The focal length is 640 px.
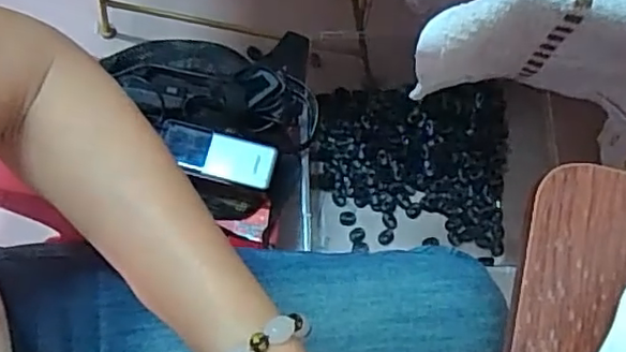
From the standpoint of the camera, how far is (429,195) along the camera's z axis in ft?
2.811

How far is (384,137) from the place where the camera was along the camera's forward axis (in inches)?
33.99

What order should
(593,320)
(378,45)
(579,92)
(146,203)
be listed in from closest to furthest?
1. (146,203)
2. (593,320)
3. (579,92)
4. (378,45)

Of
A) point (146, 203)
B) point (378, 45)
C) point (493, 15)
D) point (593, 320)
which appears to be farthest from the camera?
point (378, 45)

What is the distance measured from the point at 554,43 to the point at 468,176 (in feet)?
1.345

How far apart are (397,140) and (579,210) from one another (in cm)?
52.5

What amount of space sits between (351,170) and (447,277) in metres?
0.410

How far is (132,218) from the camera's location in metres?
0.293

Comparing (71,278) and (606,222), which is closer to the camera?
(606,222)

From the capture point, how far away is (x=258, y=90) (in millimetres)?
697

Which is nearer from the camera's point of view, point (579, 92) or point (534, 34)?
point (534, 34)

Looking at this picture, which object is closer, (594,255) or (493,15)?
(594,255)

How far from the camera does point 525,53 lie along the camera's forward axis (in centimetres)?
48.1

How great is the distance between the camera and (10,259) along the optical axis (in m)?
0.463

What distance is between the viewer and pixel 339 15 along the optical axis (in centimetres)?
95.8

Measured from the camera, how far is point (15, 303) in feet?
1.432

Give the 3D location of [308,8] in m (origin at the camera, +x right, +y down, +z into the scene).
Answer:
(-0.007, -0.253, 0.973)

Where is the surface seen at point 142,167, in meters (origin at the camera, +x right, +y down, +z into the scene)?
(-0.082, -0.004, 0.308)

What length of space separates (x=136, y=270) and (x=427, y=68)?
0.291 m

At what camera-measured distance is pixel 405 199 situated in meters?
0.857

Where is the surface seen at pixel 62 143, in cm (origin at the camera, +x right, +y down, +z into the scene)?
(-11.8, -1.5, 30.3)

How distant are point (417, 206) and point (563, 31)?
0.444 metres

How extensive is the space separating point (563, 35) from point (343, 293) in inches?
9.21
